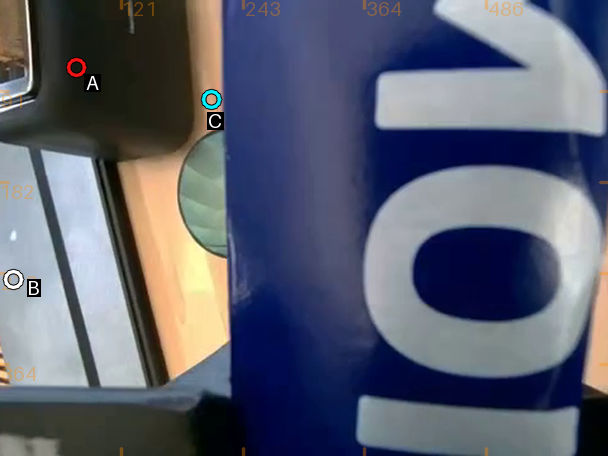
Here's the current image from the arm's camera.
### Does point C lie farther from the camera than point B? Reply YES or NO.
NO

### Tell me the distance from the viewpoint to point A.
Maybe 0.33 meters.

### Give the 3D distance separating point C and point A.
Estimated: 0.16 meters.

